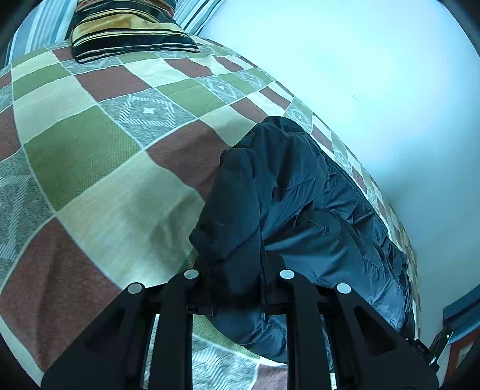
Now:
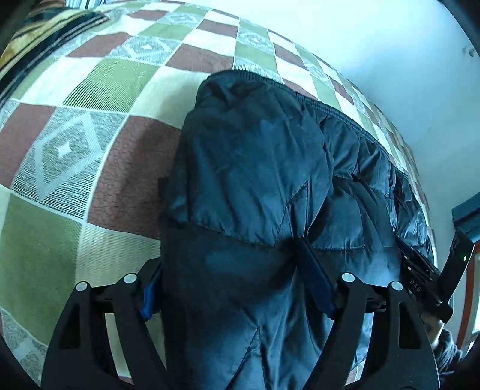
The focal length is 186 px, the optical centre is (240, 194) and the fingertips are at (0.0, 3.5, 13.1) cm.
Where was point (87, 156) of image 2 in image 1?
[163, 122]
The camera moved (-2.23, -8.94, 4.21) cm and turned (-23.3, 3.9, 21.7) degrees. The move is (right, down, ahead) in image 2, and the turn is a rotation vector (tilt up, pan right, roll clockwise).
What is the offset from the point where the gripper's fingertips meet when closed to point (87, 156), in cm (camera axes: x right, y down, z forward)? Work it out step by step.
Match in image 1: (163, 122)
Lens distortion: noticeable, but triangulation still works here
Without the rotation = (163, 122) rotated by (23.3, -3.9, -21.7) degrees = (81, 61)
Shift in y = 61 − 156 = -95 px
Pixels from centre = 61 − 194 = -133 px
Depth = (focal length × move down − pixels from centre × move ahead) / shift = (186 × (-8.94) − (-133) × 4.21) / (-95) = (-1662.84 − (-559.93)) / (-95) = -1102.91 / (-95) = 11.6 cm
Right of the camera ≈ -13.1 cm
Down from the camera ≈ -3.3 cm
From the fingertips = (right, down, depth) − fingertips = (-13.1, -3.3, 11.6) − (0.0, 3.5, 13.1) = (-13.1, -6.8, -1.5) cm
Between the fingers? no
